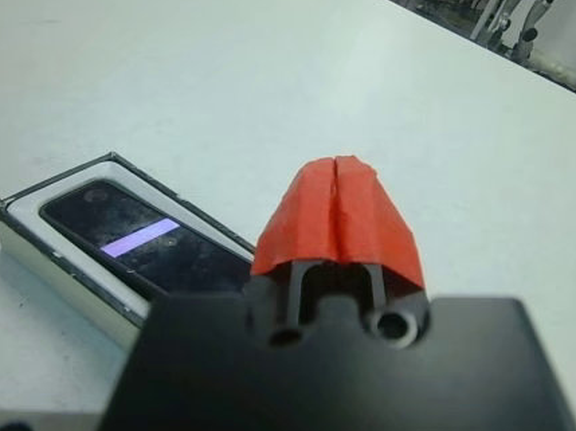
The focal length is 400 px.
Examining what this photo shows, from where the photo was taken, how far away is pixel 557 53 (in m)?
2.758

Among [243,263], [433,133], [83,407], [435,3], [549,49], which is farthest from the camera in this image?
[435,3]

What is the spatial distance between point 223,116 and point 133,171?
0.095 m

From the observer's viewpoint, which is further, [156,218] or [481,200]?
[481,200]

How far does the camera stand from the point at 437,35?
0.520m

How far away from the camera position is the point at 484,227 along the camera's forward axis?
0.234 m

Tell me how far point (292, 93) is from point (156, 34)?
0.367 ft

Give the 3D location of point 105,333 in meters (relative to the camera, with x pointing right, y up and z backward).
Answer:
(-0.060, -0.039, -0.142)

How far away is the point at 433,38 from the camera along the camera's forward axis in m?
0.502

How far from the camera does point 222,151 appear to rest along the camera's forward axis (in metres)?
0.227

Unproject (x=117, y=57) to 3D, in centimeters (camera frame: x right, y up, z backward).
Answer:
(-11.1, 10.4, -27.3)

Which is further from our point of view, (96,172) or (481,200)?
(481,200)

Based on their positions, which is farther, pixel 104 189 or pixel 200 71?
pixel 200 71

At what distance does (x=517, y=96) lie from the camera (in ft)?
1.400

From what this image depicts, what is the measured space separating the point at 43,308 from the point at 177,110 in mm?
138

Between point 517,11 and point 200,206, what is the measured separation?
127.72 inches

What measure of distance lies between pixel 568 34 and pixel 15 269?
11.680ft

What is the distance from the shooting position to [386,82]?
0.356 metres

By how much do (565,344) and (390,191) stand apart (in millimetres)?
120

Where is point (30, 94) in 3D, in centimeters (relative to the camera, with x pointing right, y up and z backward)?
(-13.4, 6.4, -22.3)

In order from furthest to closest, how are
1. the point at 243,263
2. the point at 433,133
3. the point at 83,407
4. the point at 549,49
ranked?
the point at 549,49
the point at 433,133
the point at 243,263
the point at 83,407

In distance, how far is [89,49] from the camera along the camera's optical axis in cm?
27.1

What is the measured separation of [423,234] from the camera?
21.6 centimetres
